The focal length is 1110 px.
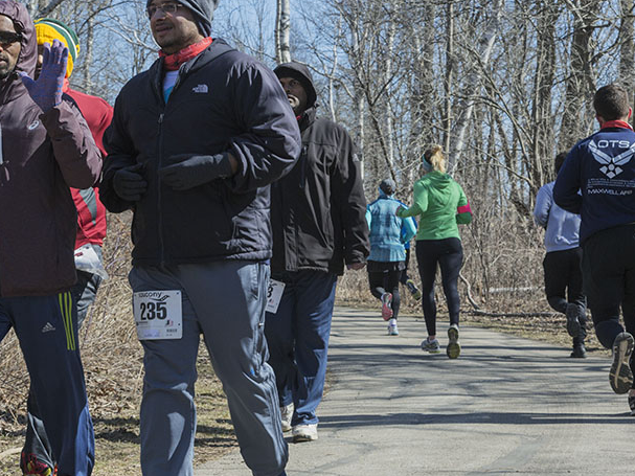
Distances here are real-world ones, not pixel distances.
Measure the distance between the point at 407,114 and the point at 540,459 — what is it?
90.4 ft

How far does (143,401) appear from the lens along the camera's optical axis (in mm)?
4414

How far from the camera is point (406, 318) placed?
19.0 metres

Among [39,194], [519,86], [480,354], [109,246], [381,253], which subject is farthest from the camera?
[519,86]

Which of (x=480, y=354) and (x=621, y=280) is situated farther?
(x=480, y=354)

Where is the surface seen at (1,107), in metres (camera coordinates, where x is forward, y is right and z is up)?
(4.40, -1.26, 0.52)

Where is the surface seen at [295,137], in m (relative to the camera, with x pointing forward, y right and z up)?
(4.52, -0.09, 0.41)

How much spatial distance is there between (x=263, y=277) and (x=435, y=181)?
24.9 feet

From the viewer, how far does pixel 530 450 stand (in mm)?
6252

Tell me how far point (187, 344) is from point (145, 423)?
1.14 ft

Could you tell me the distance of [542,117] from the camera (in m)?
21.5

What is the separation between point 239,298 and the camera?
441 centimetres

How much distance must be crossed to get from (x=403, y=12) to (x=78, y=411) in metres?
13.8

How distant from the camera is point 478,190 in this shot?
91.6 ft

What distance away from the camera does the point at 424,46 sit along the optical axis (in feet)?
87.3

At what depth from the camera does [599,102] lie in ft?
25.0

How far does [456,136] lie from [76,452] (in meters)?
21.4

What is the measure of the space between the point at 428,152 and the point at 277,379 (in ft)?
19.6

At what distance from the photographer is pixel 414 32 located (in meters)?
21.9

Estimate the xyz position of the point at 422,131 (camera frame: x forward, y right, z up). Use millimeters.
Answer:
(29827, 2794, 2855)

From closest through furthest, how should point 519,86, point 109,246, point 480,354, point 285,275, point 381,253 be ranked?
point 285,275 < point 109,246 < point 480,354 < point 381,253 < point 519,86

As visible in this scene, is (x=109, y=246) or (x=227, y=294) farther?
(x=109, y=246)
